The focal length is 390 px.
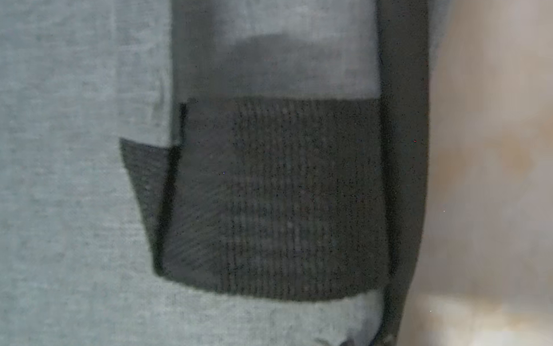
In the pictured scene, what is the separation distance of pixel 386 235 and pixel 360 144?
2.2cm

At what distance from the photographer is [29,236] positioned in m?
0.136

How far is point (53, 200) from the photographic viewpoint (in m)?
0.128

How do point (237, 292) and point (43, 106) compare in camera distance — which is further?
point (43, 106)

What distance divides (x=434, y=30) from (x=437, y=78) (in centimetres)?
1.2

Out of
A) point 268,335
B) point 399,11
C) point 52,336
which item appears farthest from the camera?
point 52,336

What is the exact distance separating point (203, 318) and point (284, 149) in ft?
0.201

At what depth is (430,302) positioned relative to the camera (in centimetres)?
10.6

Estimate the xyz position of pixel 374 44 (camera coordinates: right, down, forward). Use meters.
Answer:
(0.022, -0.026, 0.081)

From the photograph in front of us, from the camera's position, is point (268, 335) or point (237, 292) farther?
point (268, 335)

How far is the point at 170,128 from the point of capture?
93mm

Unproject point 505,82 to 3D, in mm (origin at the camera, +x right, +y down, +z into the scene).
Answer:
(55, -20, 81)

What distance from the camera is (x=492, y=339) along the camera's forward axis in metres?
0.098

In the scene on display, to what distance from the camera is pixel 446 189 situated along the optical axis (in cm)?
9.6

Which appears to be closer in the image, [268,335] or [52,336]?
[268,335]

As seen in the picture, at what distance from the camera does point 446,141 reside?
0.092 metres

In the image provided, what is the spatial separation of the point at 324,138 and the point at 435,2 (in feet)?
0.136

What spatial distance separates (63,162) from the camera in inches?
4.78

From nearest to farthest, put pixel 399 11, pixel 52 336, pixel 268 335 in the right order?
pixel 399 11
pixel 268 335
pixel 52 336

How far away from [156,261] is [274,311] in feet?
0.115

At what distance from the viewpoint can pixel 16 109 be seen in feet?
0.412

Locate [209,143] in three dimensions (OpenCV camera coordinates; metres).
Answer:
(-0.013, -0.006, 0.084)

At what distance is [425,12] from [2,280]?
147 mm
